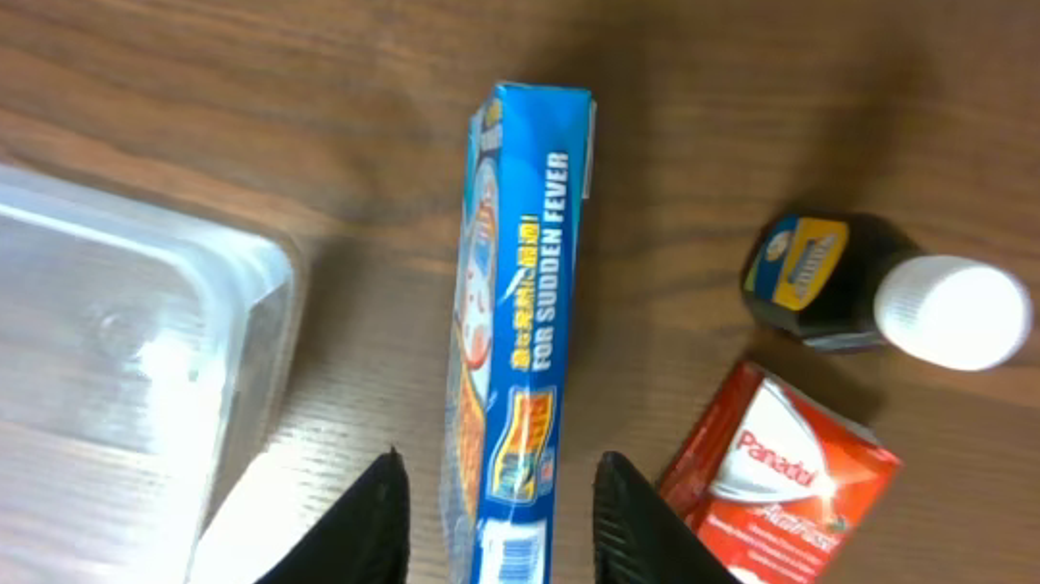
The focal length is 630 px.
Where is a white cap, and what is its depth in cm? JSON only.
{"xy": [956, 313], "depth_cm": 16.7}
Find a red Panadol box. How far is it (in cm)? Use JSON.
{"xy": [780, 488], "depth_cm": 25.2}
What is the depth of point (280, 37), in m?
0.259
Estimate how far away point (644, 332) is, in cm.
27.9
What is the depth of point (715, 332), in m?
0.280
